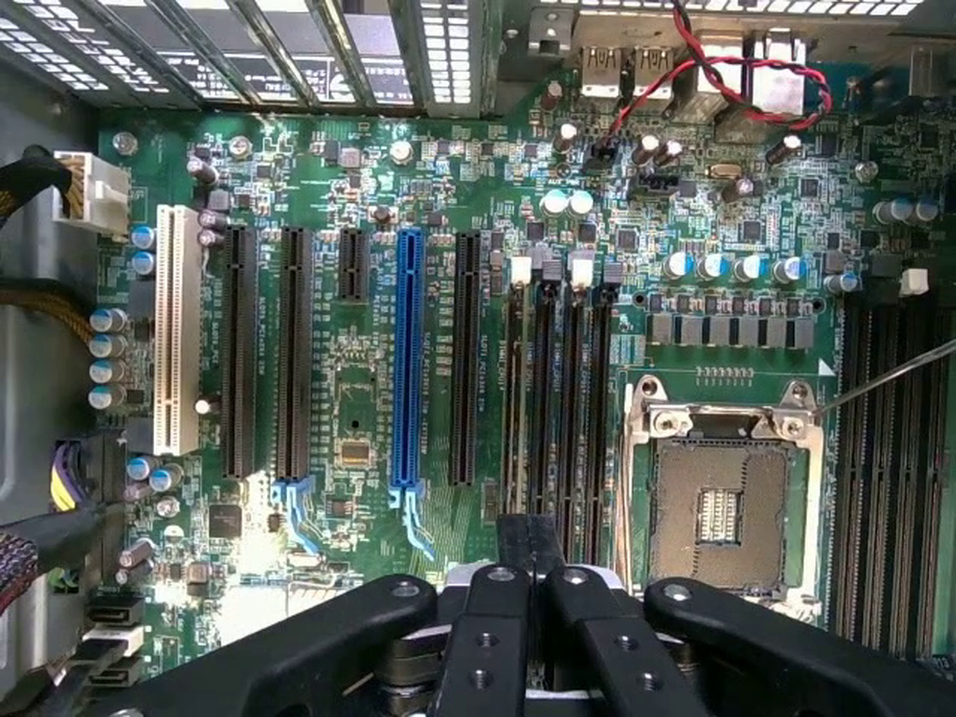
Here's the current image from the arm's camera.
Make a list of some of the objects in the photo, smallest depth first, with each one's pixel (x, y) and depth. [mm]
1. white PCI slot: [178, 274]; 196 mm
2. cylindrical capacitor: [197, 168]; 198 mm
3. cylindrical capacitor: [566, 135]; 199 mm
4. cylindrical capacitor: [790, 145]; 200 mm
5. cylindrical capacitor: [649, 145]; 201 mm
6. cylindrical capacitor: [740, 188]; 202 mm
7. cylindrical capacitor: [103, 371]; 202 mm
8. cylindrical capacitor: [142, 262]; 202 mm
9. cylindrical capacitor: [105, 320]; 202 mm
10. black PCIe slot: [238, 350]; 202 mm
11. cylindrical capacitor: [102, 345]; 203 mm
12. cylindrical capacitor: [109, 396]; 203 mm
13. cylindrical capacitor: [138, 468]; 204 mm
14. black PCIe slot: [296, 245]; 205 mm
15. black PCIe slot: [468, 244]; 205 mm
16. cylindrical capacitor: [168, 477]; 205 mm
17. cylindrical capacitor: [787, 271]; 206 mm
18. cylindrical capacitor: [749, 268]; 206 mm
19. cylindrical capacitor: [677, 265]; 207 mm
20. cylindrical capacitor: [141, 550]; 208 mm

